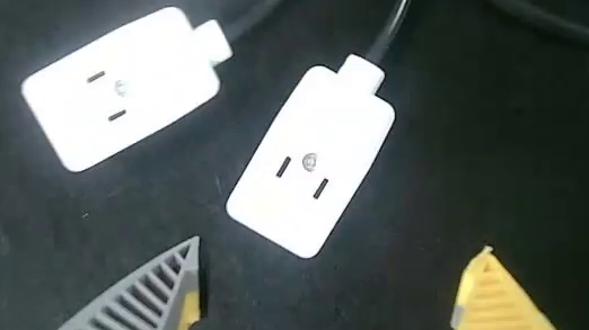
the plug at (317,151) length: 2.2 in.
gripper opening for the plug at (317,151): 1.1 in.
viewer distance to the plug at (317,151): 5.5 in.
